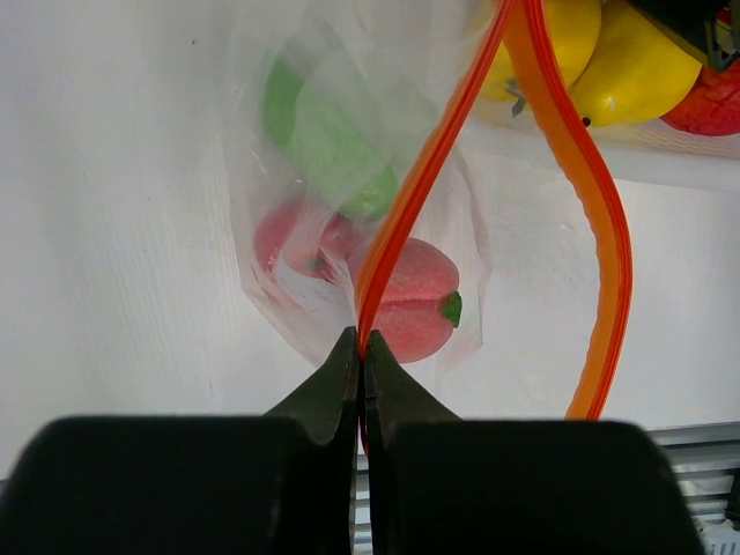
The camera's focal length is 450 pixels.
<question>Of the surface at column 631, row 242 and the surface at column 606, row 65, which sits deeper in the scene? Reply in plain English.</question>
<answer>My answer is the surface at column 631, row 242.</answer>
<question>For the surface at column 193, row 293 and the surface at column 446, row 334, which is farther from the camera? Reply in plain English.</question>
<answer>The more distant is the surface at column 193, row 293.</answer>
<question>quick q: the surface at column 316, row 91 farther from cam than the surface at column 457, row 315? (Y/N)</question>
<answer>Y.</answer>
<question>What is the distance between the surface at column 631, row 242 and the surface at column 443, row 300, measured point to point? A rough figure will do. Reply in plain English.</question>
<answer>About 8 in apart.</answer>
